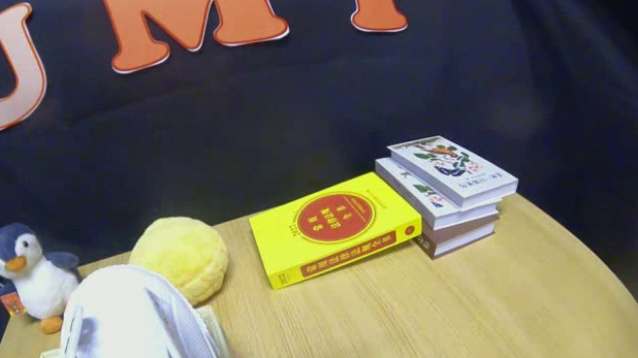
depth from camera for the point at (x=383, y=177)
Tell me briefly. 73.0cm from the camera.
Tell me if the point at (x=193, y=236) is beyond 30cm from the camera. yes
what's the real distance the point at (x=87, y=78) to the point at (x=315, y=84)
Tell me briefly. Roughly 47.5cm.
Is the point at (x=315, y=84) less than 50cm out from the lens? no
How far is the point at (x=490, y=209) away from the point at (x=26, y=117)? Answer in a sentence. I get 94.8cm.
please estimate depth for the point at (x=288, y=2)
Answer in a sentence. The depth is 62.9cm.
